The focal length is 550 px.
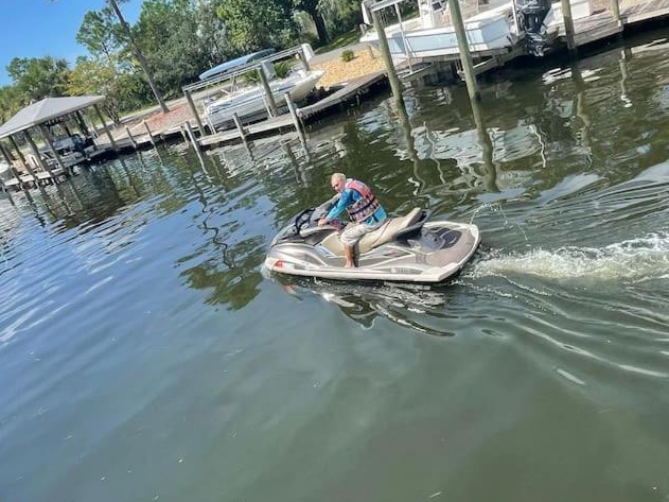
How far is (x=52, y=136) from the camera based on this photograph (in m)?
38.1

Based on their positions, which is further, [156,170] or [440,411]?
[156,170]

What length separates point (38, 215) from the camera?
23359mm

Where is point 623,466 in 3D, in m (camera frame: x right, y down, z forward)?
(2.12, 1.58, 4.17)

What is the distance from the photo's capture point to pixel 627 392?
4.68 metres

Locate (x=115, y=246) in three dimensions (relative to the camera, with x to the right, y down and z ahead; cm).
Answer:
(-585, -12, 1452)

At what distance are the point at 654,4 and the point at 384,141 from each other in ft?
32.0

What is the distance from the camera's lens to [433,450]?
16.0 feet

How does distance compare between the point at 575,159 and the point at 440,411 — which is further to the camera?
the point at 575,159

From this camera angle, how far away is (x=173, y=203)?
57.3 ft

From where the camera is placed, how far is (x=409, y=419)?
5.28 m

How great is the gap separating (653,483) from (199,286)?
25.3 feet

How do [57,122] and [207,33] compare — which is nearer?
[57,122]

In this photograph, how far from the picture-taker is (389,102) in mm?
20982

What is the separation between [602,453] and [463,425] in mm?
1135

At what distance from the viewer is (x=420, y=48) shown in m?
18.6

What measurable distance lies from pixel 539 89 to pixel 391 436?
42.6 ft

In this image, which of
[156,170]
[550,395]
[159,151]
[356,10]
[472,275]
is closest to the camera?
[550,395]

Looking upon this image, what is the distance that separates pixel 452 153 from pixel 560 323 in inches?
300

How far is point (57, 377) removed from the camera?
8.39 m

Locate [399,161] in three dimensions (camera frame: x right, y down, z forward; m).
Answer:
(1.55, -2.16, 13.28)

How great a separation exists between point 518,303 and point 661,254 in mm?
1523

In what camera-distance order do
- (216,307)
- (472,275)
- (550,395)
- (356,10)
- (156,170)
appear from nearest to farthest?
(550,395)
(472,275)
(216,307)
(156,170)
(356,10)
